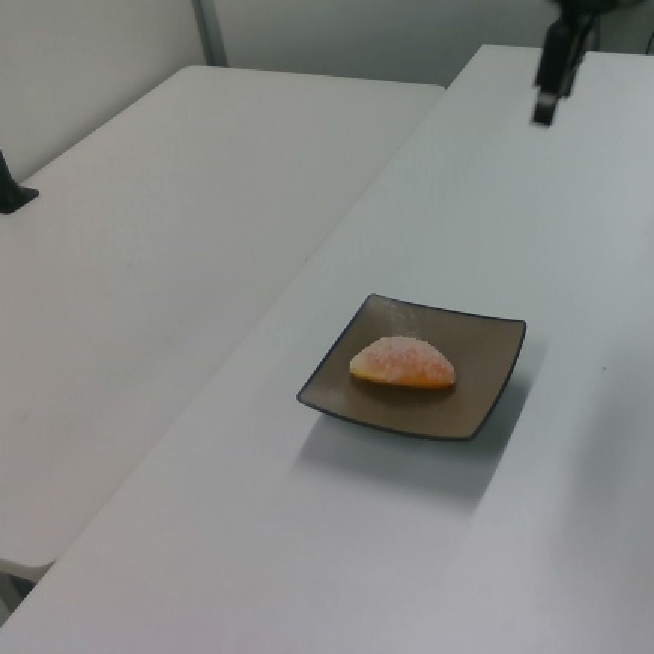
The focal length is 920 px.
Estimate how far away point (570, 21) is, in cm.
87.1
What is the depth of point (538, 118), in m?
0.910
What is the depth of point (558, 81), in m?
0.867
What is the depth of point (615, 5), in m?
0.876
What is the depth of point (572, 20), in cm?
86.9
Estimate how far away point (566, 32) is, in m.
0.848
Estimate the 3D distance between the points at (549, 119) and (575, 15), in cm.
10.2
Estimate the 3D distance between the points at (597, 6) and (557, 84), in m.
0.082
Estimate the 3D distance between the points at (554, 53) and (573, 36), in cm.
2.4
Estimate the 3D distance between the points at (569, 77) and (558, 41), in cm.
13.2
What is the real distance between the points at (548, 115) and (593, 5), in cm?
11.0
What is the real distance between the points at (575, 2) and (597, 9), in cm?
2.3
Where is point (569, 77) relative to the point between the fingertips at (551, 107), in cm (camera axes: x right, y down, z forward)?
2.2, -3.7, 2.2
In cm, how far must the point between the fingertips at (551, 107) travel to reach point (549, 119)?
5.1
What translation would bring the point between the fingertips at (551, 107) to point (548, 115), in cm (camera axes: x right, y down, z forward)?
-1.0, 1.9, -5.5
